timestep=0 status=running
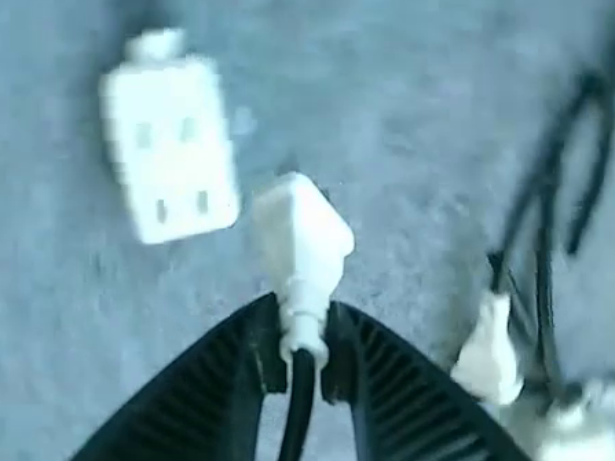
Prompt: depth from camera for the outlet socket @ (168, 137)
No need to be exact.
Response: ~18 centimetres

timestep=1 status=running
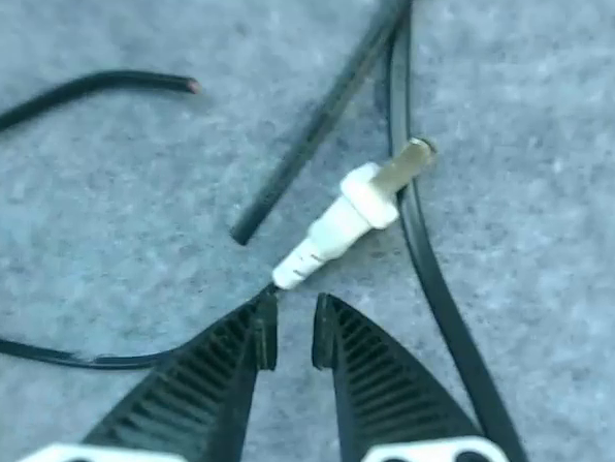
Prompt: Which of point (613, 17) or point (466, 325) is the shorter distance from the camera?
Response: point (613, 17)

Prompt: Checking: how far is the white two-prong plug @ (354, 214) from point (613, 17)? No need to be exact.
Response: ~7 centimetres

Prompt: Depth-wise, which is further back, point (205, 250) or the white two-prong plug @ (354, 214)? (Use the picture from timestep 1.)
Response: point (205, 250)

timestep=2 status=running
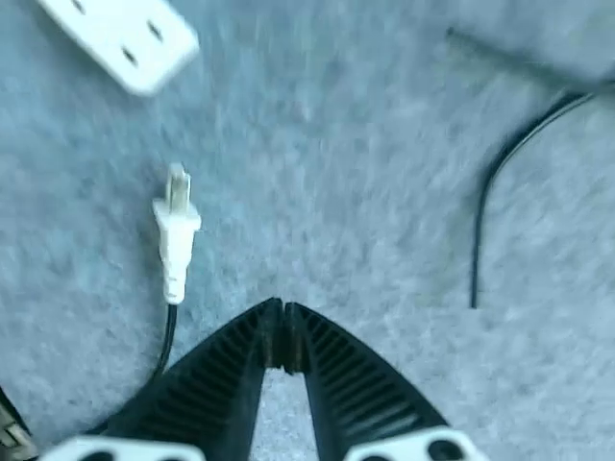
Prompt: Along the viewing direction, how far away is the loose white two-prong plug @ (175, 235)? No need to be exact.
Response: ~17 centimetres

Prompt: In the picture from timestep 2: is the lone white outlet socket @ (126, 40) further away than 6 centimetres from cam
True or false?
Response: true

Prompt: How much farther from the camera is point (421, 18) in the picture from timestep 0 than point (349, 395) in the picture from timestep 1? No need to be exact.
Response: 9 centimetres

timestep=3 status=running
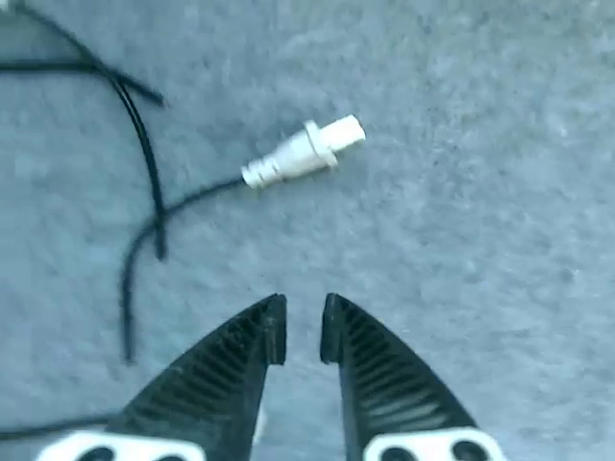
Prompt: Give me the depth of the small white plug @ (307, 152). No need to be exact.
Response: ~18 centimetres

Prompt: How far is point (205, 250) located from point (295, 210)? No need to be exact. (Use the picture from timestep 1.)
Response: ~3 centimetres

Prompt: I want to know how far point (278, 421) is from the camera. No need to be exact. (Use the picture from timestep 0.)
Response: ~23 centimetres

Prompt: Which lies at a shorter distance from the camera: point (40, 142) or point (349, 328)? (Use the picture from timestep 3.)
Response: point (349, 328)

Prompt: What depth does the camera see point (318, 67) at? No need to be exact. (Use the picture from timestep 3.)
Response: ~19 centimetres

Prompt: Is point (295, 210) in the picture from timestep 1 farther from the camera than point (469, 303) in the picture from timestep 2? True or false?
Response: false

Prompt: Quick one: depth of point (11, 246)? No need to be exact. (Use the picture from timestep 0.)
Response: ~20 centimetres

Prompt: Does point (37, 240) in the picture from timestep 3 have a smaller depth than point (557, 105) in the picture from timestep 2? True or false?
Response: false

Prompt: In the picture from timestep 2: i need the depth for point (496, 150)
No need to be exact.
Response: ~18 centimetres

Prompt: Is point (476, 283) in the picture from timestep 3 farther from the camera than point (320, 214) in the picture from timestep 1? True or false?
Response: true

